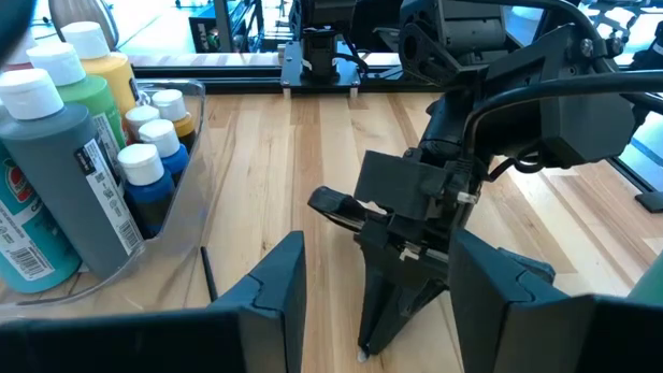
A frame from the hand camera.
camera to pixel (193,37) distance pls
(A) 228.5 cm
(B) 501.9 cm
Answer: (A)
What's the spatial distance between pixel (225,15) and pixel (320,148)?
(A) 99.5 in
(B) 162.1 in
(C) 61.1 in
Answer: (C)
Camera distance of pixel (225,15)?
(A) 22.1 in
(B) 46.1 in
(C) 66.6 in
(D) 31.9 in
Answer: (C)
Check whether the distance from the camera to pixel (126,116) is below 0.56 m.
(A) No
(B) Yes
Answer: (B)
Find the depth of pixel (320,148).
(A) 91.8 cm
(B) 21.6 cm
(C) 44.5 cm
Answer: (C)
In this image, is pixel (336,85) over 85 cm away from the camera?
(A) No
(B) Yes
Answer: (A)
